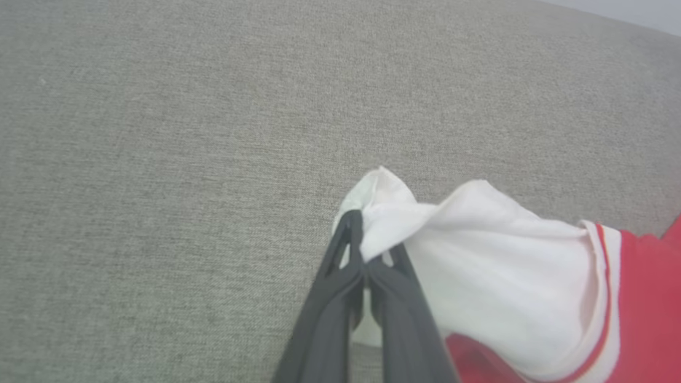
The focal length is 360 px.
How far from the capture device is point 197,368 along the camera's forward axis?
15.0 cm

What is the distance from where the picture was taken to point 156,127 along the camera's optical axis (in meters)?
0.208

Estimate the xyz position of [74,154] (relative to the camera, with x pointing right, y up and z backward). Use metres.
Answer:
(-0.135, 0.019, -0.195)

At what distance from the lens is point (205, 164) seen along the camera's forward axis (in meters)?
0.197

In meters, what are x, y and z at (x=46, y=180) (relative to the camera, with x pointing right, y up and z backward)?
(-0.142, 0.005, -0.186)

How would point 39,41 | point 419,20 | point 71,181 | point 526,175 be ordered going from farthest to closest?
point 419,20
point 39,41
point 526,175
point 71,181

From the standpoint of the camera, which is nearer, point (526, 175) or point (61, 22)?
point (526, 175)

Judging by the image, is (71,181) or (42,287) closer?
(42,287)

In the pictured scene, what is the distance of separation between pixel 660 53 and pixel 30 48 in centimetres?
55.4

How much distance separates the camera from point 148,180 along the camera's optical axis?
19.0cm

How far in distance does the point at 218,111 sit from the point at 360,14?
156 millimetres

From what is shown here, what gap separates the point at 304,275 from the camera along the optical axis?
0.170m

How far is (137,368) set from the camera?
0.148 meters

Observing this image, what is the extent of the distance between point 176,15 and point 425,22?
0.196 m

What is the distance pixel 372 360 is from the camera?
0.504 ft

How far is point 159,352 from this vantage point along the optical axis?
151 millimetres

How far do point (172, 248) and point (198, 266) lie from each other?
1.5cm

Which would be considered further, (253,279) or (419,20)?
(419,20)

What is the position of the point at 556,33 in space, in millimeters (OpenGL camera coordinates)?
(213, 158, -329)

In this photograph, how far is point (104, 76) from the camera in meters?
0.227

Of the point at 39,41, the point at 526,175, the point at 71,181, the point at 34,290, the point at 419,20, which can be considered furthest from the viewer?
the point at 419,20

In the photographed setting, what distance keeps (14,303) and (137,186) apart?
0.067 meters

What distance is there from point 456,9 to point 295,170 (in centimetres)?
24.6
